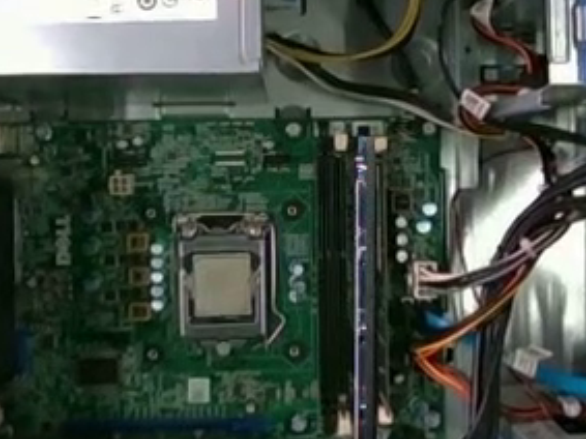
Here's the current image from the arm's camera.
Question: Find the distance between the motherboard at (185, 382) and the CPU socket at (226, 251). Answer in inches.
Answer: Roughly 3 inches

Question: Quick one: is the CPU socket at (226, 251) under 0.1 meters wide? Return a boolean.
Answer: True

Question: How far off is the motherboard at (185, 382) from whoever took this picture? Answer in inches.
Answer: Roughly 17 inches

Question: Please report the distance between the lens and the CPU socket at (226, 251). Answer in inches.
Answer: Roughly 17 inches

